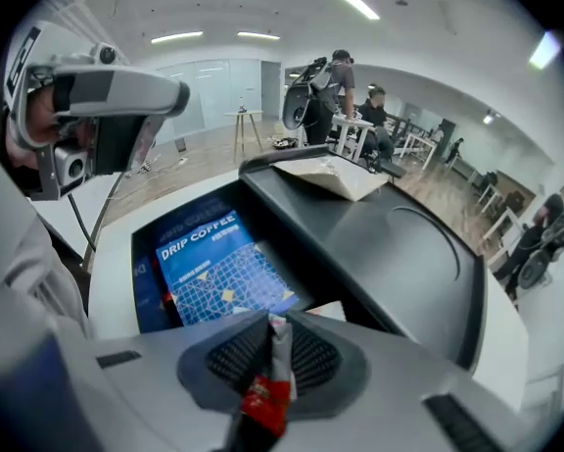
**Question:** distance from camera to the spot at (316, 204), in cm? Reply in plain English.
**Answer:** 11.6 cm from the camera.

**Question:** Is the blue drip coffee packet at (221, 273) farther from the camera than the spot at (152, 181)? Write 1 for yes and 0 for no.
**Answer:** 0

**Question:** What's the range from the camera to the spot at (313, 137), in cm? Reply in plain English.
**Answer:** Roughly 137.7 cm.

